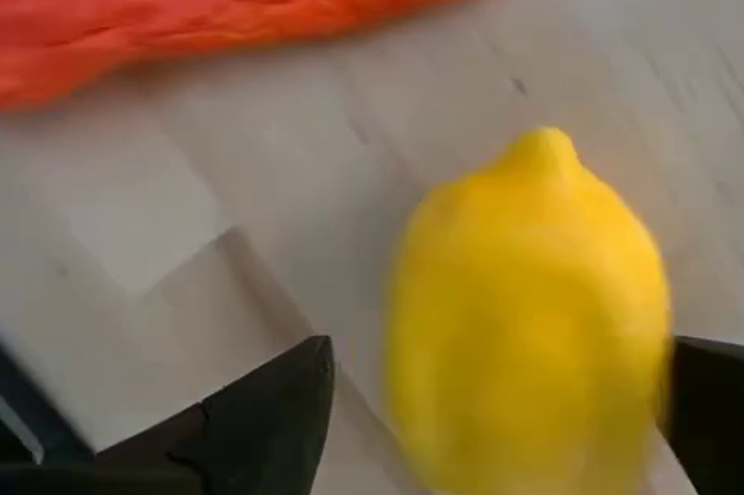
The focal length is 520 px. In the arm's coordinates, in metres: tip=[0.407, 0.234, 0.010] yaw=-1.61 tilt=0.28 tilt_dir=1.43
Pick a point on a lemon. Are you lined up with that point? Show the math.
Lemon: pixel (527, 323)
Where the gripper would land: (492, 354)
Offset right in the image ≈ 0.007 m
Offset up in the image ≈ 0.013 m
Image right, in the arm's axes = (cos(yaw), sin(yaw)) = (cos(-1.61), sin(-1.61)) = (-0.039, -0.999)
Image up, in the arm's axes = (-sin(yaw), cos(yaw)) = (0.999, -0.039)
Move = offset right * image right + offset up * image up = 0.007 * (-0.039, -0.999) + 0.013 * (0.999, -0.039) = (0.013, -0.007) m
New position = tip + move = (0.407, 0.234) + (0.013, -0.007) = (0.420, 0.227) m
Length of the move = sqrt(0.013^2 + (-0.007)^2) = 0.015 m
Lined up (within 0.02 m)? 0.015 < 0.02, so yes
